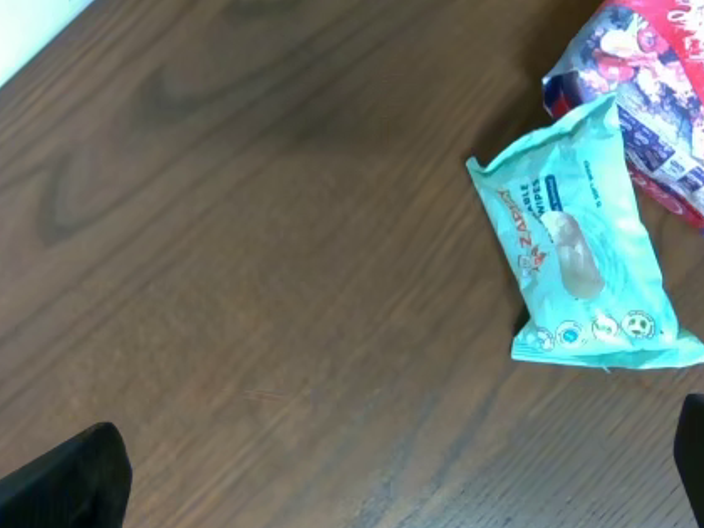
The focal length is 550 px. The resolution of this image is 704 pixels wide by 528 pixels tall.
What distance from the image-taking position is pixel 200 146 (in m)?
0.322

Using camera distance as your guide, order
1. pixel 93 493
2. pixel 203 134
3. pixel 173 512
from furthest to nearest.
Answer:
pixel 203 134, pixel 173 512, pixel 93 493

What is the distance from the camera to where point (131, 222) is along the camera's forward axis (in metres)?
0.324

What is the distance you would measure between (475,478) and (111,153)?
276 millimetres

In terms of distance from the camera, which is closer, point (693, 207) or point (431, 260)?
point (693, 207)

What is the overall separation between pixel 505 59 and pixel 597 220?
0.382ft

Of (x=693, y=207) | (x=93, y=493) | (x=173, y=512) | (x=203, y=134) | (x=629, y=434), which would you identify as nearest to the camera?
(x=93, y=493)

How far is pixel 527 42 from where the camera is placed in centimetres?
29.6

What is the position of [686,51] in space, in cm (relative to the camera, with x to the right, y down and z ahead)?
(14.3, -9.1, 22.1)

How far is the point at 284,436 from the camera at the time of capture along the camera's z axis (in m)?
0.292

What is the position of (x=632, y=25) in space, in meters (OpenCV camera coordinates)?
(0.124, -0.105, 0.229)

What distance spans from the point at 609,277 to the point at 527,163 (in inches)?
2.65

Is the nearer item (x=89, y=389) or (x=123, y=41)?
(x=89, y=389)

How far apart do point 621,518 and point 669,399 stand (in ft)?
0.207

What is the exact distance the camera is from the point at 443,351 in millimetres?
283

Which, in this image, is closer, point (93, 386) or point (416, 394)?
point (416, 394)

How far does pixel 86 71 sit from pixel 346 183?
18.0cm

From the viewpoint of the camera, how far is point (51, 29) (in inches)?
13.59

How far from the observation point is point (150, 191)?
32.4 centimetres

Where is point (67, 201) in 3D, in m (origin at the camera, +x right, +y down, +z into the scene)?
(-0.168, -0.037, 0.332)

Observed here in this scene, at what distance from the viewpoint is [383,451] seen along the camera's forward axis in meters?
0.282

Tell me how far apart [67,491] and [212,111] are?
0.901 ft

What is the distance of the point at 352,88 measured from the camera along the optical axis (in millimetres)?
311
